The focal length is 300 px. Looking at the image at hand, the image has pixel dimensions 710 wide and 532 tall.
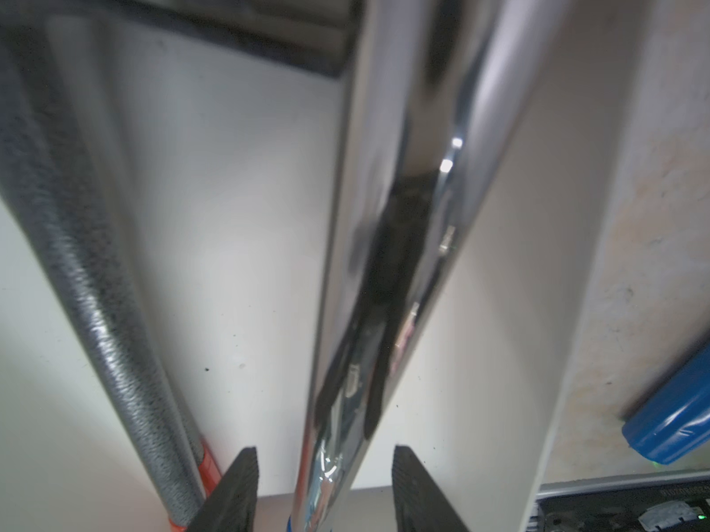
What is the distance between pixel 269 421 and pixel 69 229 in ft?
0.531

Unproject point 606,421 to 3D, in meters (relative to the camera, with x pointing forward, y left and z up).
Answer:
(0.211, -0.165, -0.096)

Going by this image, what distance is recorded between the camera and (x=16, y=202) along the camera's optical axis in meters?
0.071

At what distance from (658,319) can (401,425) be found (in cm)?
15.0

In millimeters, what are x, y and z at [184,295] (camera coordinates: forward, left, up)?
(140, 84, -14)

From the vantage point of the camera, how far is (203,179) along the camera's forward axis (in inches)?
4.53

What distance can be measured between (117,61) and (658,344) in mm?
274

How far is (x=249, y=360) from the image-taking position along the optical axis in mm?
165

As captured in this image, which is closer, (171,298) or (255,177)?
(255,177)

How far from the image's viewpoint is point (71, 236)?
79 millimetres

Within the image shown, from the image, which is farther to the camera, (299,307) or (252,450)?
(299,307)

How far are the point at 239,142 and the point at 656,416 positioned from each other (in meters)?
0.263

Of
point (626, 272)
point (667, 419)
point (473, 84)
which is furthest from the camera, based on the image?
point (667, 419)

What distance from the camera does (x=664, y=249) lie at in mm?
147

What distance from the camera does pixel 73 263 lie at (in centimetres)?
8.1

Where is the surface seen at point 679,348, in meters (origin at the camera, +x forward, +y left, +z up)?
(0.178, -0.175, -0.042)

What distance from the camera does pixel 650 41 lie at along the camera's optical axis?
108 mm

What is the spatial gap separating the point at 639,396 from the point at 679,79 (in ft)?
0.563

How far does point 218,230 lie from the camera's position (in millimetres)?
125

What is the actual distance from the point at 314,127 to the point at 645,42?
108 mm

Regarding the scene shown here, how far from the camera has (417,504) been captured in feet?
0.226

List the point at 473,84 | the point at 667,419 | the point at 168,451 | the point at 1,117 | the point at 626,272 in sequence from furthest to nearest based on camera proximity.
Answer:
1. the point at 667,419
2. the point at 626,272
3. the point at 168,451
4. the point at 473,84
5. the point at 1,117

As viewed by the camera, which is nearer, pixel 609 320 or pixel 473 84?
pixel 473 84
